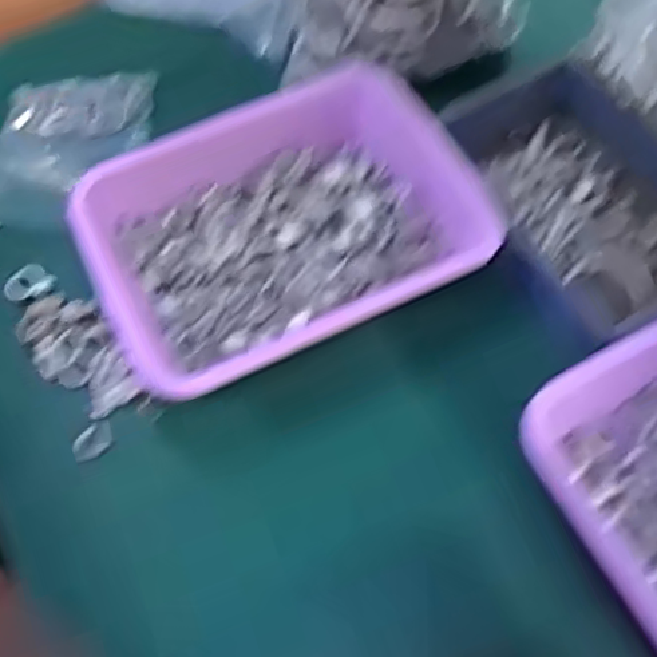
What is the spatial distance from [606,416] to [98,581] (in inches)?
15.76

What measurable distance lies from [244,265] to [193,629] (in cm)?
28.3

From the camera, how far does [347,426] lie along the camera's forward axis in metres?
0.651

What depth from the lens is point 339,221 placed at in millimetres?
682

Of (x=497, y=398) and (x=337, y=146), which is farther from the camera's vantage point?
(x=337, y=146)

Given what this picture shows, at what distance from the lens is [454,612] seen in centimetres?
63.4

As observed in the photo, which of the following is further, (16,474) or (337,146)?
(337,146)

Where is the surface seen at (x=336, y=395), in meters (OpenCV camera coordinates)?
(0.005, 0.051, 0.650)

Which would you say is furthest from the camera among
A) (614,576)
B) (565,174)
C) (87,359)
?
(565,174)

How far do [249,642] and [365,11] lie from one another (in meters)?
0.535

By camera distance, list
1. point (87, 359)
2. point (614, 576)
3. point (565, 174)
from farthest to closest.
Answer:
1. point (565, 174)
2. point (87, 359)
3. point (614, 576)

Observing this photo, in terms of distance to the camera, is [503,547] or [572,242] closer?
[503,547]

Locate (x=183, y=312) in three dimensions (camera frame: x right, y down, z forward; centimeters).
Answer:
(-11.8, -1.4, 65.4)

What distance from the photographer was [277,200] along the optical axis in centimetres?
68.9

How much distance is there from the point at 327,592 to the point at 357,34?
47.6 centimetres

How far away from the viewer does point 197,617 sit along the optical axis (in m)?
0.641

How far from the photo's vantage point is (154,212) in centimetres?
68.1

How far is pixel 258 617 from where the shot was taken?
0.643m

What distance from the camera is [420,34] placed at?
28.20 inches

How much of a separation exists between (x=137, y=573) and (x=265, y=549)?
0.100 meters

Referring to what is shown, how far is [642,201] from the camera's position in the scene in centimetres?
71.8

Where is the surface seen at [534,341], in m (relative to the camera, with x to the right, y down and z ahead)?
(0.154, 0.008, 0.626)

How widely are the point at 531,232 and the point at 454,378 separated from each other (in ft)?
0.509
